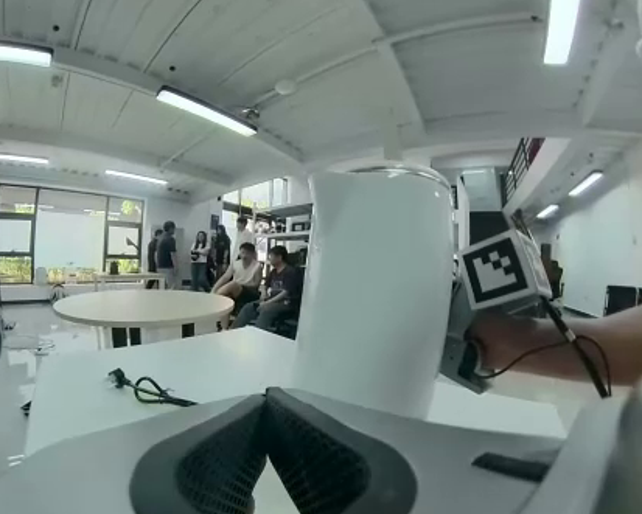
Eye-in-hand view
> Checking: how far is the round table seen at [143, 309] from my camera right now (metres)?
~0.84 m
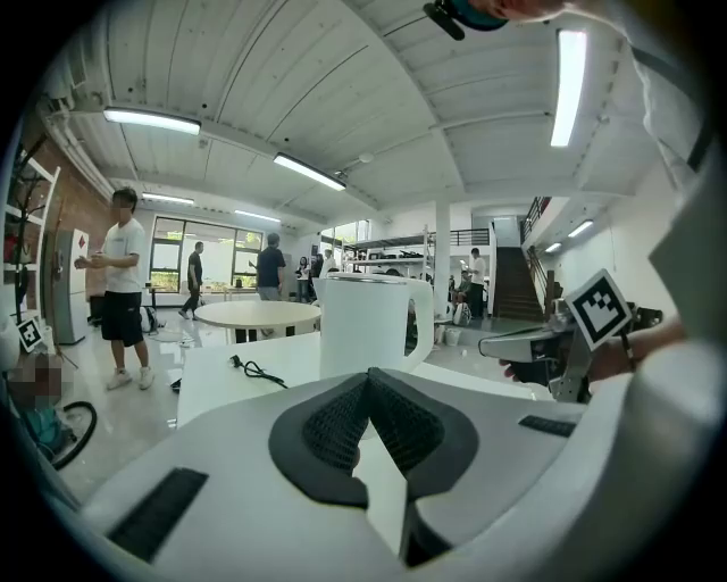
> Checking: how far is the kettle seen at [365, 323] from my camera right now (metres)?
~0.22 m
